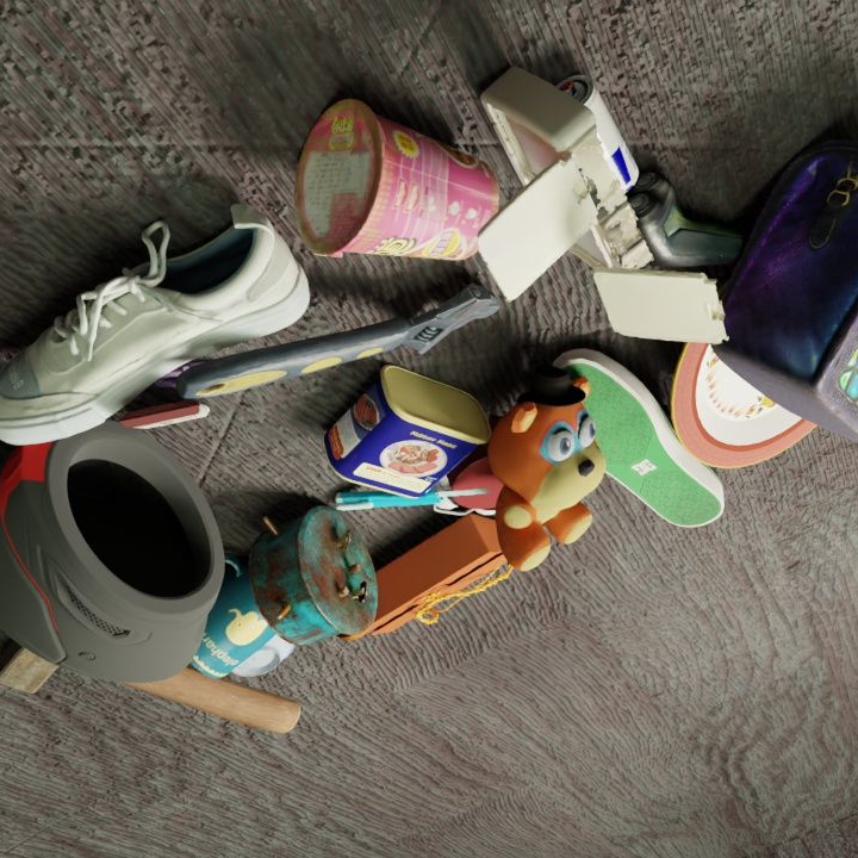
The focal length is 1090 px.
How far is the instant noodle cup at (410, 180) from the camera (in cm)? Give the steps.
Edges: (295, 183), (499, 183)
Physical size ≈ 13.3 cm
Apparent size = 499 − 295 = 204 px
Distance from the camera = focal length × physical size ÷ apparent size = 1090 × 13.3 ÷ 204 = 71.1 cm
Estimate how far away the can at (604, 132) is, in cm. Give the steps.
Edges: (569, 76), (636, 182)
Physical size ≈ 8.6 cm
Apparent size = √((636 − 569)² + (182 − 76)²) = 125 px
Distance from the camera = focal length × physical size ÷ apparent size = 1090 × 8.6 ÷ 125 = 75.0 cm
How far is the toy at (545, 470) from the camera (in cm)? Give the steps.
Edges: (545, 369), (565, 544)
Physical size ≈ 14.9 cm
Apparent size = √((565 − 545)² + (544 − 369)²) = 176 px
Distance from the camera = focal length × physical size ÷ apparent size = 1090 × 14.9 ÷ 176 = 92.3 cm
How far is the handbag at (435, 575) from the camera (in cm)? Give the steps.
Edges: (371, 625), (506, 562)
Physical size ≈ 15.3 cm
Apparent size = √((506 − 371)² + (625 − 562)²) = 149 px
Distance from the camera = focal length × physical size ÷ apparent size = 1090 × 15.3 ÷ 149 = 111.9 cm
